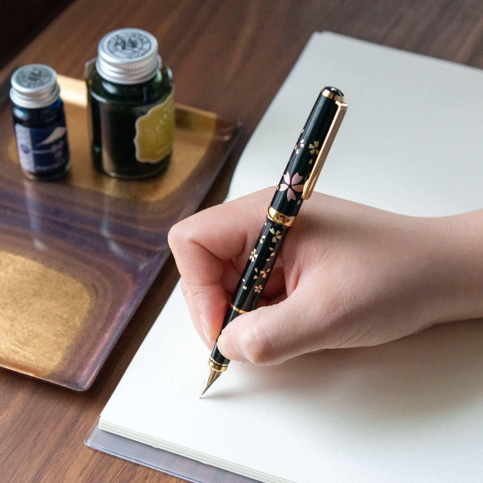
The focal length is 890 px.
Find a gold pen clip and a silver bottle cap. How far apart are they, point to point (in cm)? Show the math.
Gold pen clip: pixel (324, 150), depth ≈ 33.6 cm
Silver bottle cap: pixel (128, 56), depth ≈ 41.6 cm
Difference across the image ≈ 9.9 cm
Depth difference = 41.6 - 33.6 = 8.0 cm
Total distance = √(difference across the image² + depth difference²) = √(9.9² + 8.0²) = 12.7 cm
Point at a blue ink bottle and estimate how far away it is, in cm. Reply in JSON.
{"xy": [39, 122], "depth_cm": 42.7}
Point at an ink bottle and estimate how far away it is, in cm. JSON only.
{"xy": [129, 105], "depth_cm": 42.3}
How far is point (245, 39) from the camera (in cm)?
56.5
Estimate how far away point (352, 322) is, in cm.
34.6
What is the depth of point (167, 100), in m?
0.437
